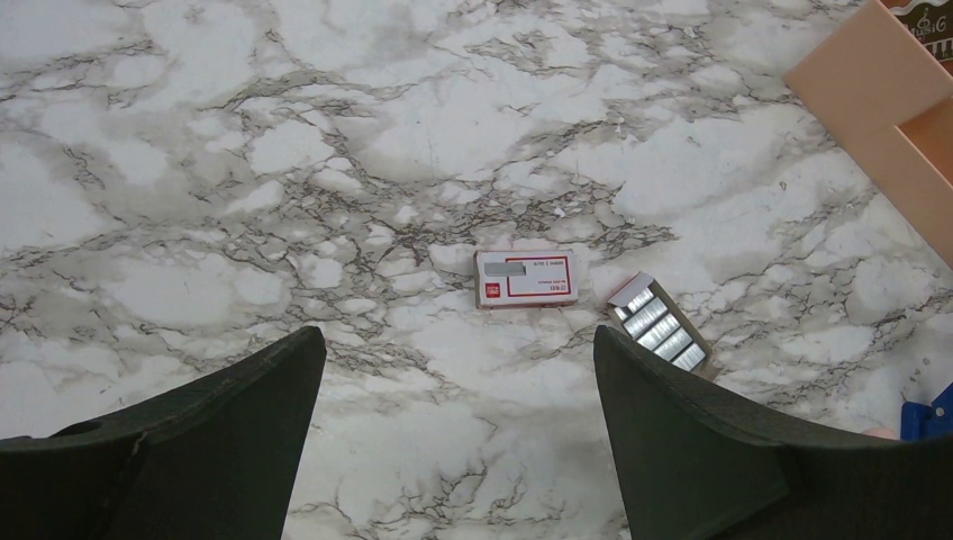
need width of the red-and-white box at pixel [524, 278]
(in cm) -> Approximately 3.8 centimetres.
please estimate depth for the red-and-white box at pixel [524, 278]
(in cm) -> Roughly 32.9 centimetres from the viewpoint.
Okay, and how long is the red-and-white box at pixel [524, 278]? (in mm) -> Around 69 millimetres long.
